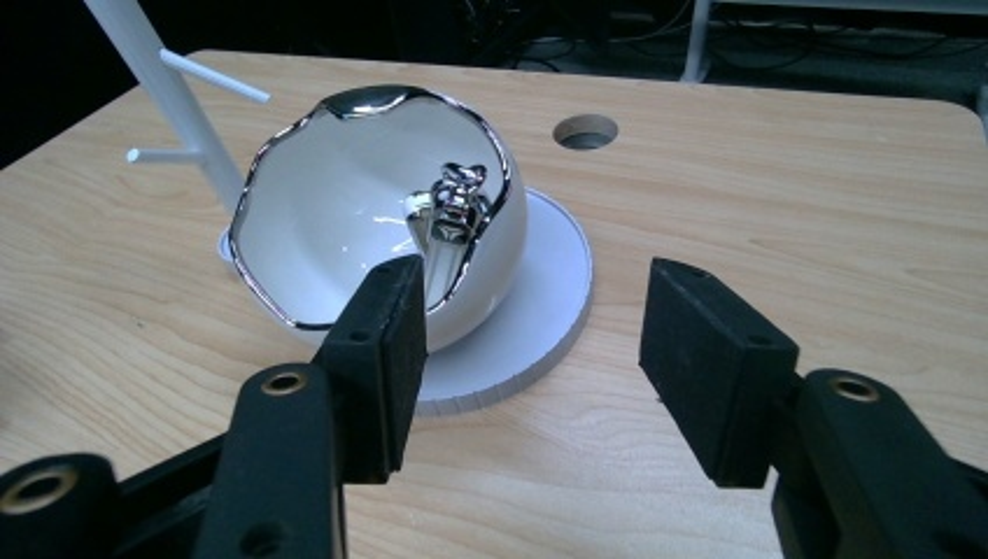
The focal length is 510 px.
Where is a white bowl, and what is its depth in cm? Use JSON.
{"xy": [348, 189], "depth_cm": 28.0}
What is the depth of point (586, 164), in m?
0.364
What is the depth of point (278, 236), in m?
0.258
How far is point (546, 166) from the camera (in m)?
0.370
